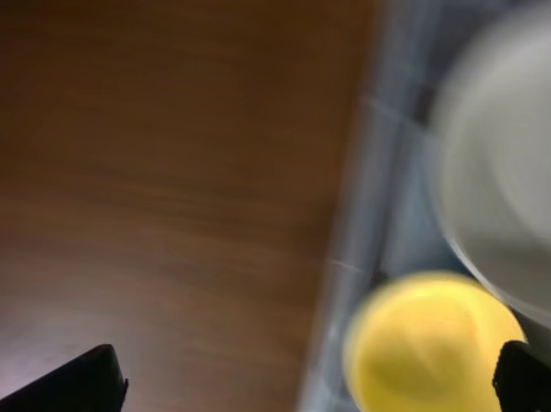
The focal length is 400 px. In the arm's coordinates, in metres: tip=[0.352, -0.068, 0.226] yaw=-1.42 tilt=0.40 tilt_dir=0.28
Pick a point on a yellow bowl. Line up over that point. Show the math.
Yellow bowl: at (431, 328)
Where the gripper would land: (328, 248)
Gap right in the image ≈ 0.082 m
Gap up in the image ≈ -0.061 m
Image right, in the arm's axes = (cos(yaw), sin(yaw)) = (cos(-1.42), sin(-1.42)) = (0.150, -0.989)
Image up, in the arm's axes = (-sin(yaw), cos(yaw)) = (0.989, 0.150)
Move = gap right × image right + gap up × image up = 0.082 × (0.150, -0.989) + (-0.061) × (0.989, 0.150) = (-0.048, -0.090) m
Target = tip + move = (0.352, -0.068) + (-0.048, -0.090) = (0.304, -0.158) m
Distance to move = √((-0.048)² + (-0.090)²) = 0.102 m
Lined up before the move (within 0.02 m)? 0.102 ≥ 0.02, so no
